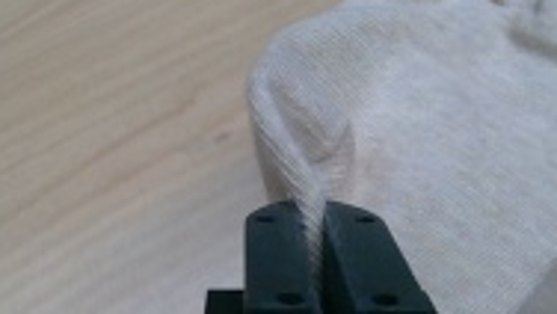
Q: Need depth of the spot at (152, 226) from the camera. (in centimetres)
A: 19.5 centimetres.
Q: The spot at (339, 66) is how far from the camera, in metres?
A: 0.137 metres.
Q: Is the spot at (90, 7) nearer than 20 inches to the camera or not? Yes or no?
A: Yes.
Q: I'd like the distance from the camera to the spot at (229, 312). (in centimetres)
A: 8.8 centimetres.
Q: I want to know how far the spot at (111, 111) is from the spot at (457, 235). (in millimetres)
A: 151 millimetres.
